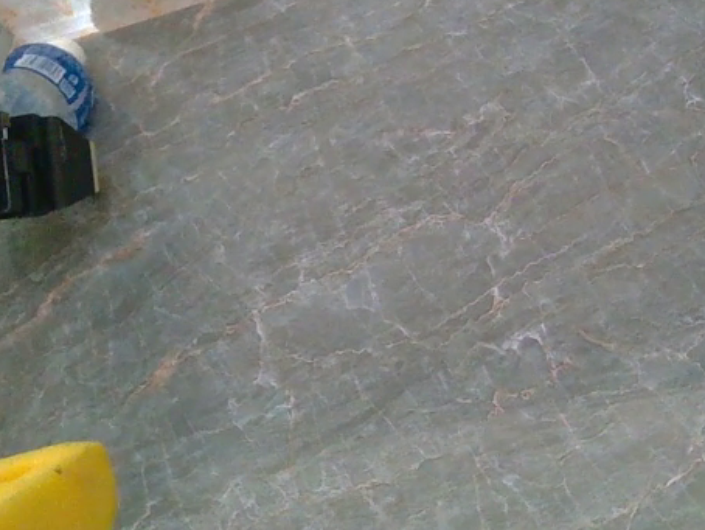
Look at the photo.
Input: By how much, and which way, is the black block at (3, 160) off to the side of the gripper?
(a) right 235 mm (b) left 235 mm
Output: b
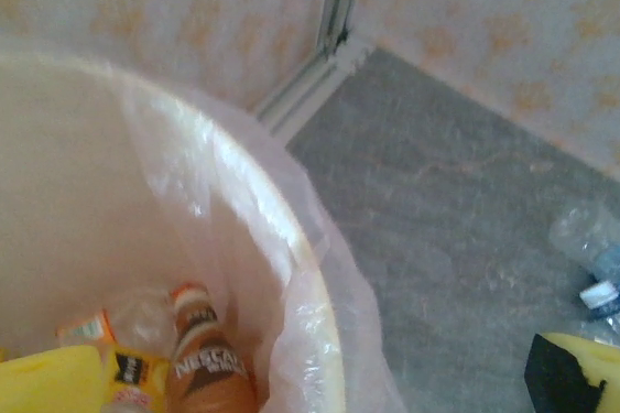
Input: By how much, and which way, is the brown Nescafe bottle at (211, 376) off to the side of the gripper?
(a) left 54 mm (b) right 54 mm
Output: a
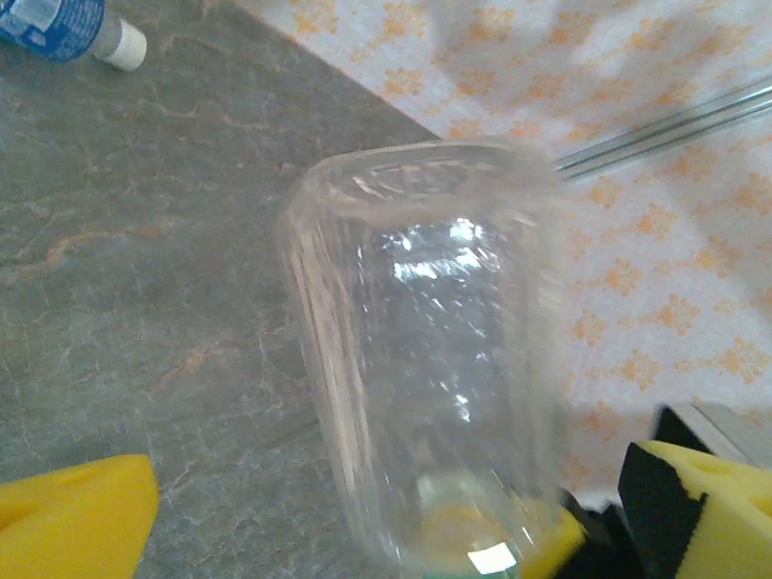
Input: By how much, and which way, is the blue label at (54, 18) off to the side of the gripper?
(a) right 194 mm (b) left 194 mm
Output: b
